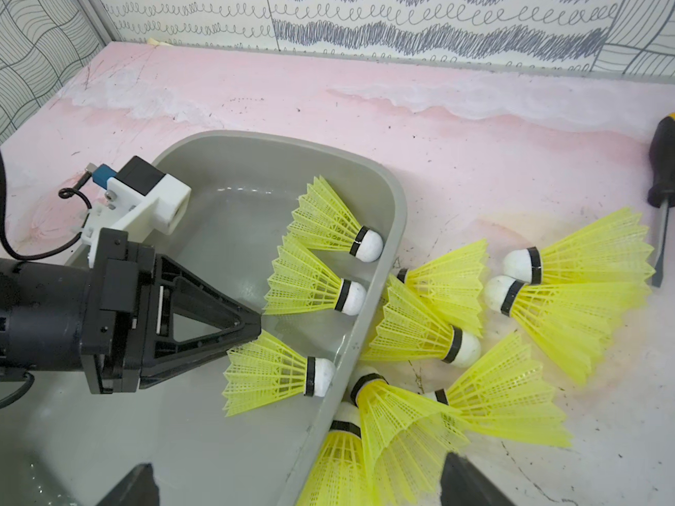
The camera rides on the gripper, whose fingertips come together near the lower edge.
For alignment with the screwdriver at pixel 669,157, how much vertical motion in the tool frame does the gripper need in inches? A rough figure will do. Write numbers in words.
Two inches up
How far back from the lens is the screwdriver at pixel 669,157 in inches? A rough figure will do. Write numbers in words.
Eleven inches
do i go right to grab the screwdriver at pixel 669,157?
Yes
